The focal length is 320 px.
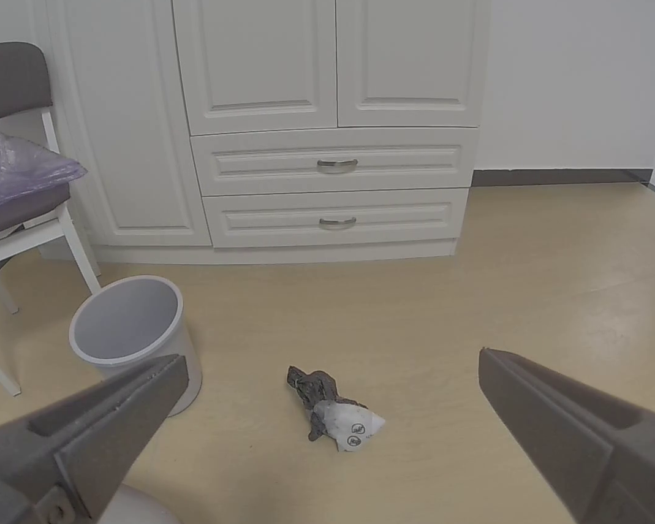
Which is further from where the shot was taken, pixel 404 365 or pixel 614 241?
pixel 614 241

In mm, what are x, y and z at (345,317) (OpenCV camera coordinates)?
(50, 149, 860)

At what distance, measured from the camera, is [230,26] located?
1.957ft

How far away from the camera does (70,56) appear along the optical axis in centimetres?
59.4

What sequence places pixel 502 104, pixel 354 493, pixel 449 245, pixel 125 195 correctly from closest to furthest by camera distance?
pixel 354 493 → pixel 125 195 → pixel 449 245 → pixel 502 104

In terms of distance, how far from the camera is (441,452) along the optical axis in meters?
0.566

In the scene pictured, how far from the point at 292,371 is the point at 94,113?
854 millimetres

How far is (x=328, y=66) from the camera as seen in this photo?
0.670 meters

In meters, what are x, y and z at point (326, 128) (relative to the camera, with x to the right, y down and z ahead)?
(-0.001, -0.340, 0.766)

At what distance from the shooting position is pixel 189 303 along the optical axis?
903 mm

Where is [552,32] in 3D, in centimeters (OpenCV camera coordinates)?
(104.3, -98.6, 101.1)

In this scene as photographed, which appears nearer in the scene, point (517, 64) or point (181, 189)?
point (181, 189)

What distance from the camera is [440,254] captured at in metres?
1.041

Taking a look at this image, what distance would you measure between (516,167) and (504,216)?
396 mm

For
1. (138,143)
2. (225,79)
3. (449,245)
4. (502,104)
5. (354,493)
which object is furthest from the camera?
(502,104)

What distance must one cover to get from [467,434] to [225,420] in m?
0.488

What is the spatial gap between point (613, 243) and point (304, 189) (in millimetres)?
1255

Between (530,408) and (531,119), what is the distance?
1.683 m

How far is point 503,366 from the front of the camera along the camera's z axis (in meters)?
0.086

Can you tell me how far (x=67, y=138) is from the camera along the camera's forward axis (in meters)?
0.739

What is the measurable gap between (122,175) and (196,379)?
62.4 cm

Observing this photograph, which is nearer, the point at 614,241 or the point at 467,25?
the point at 467,25

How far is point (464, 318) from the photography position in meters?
0.834
